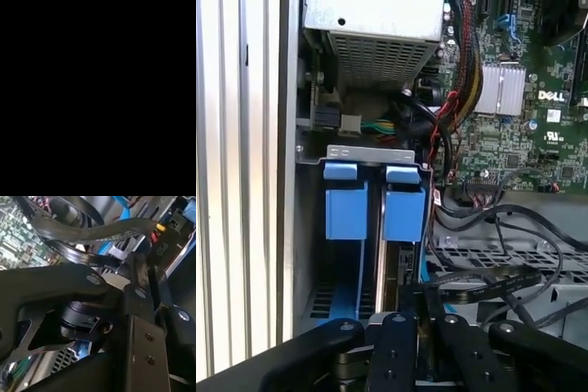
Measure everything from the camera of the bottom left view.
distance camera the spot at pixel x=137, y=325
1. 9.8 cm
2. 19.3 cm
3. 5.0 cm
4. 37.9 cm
1.
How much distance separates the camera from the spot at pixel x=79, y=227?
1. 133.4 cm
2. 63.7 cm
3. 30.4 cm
3.
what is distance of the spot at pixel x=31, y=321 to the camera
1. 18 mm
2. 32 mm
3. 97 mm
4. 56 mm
3.
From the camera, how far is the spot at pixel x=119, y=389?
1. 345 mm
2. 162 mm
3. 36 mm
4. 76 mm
4.
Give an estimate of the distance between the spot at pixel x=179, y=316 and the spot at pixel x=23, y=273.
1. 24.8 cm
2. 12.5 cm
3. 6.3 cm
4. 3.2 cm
3.
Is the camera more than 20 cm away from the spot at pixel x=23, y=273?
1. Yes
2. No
2.
